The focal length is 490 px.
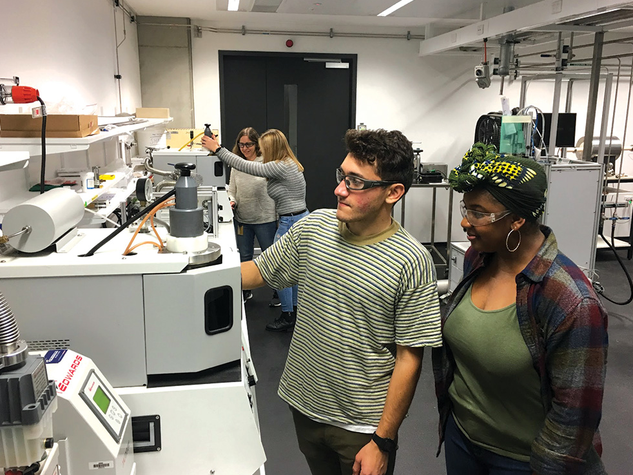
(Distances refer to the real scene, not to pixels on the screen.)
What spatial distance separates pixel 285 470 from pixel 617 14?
155 inches

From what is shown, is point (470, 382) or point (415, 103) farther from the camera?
point (415, 103)

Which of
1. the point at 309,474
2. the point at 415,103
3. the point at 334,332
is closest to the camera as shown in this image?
the point at 334,332

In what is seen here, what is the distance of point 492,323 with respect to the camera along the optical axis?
119 centimetres

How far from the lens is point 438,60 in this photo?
5908 mm

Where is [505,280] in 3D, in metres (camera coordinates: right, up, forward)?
(0.47, -0.11, 1.22)

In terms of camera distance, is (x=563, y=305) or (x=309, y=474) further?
(x=309, y=474)

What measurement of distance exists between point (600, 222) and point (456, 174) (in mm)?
4949

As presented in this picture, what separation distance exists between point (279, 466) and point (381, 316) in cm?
138

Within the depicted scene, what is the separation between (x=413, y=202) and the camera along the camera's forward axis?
6.15m

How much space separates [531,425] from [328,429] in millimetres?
507

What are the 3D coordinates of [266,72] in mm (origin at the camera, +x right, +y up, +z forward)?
(-583, 1930, 5760)

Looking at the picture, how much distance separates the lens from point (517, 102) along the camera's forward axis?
6210mm

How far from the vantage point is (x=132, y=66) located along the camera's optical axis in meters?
4.84

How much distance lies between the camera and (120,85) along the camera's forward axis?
4169 mm

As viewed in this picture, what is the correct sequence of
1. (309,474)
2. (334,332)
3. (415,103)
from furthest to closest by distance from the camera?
(415,103), (309,474), (334,332)

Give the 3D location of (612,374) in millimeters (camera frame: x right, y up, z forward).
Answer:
(1901, -879, 3165)

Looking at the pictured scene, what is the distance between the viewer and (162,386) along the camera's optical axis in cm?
114

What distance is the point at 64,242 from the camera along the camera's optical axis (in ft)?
3.81

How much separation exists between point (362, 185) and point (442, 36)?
4.44 meters

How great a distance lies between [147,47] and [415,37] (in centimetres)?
302

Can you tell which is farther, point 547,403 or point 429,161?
point 429,161

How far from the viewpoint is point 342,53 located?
18.8ft
